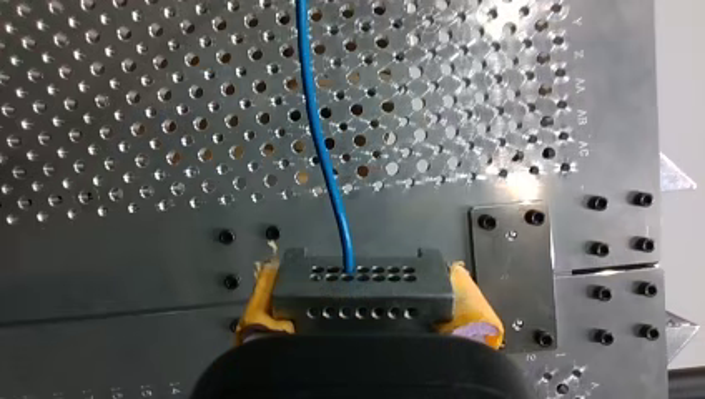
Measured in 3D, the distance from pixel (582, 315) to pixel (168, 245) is 11in.
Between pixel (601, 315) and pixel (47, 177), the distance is 15in.
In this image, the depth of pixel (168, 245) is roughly 13in.
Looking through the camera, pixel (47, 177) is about 13in away.
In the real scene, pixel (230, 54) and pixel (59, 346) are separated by 9in, point to point.
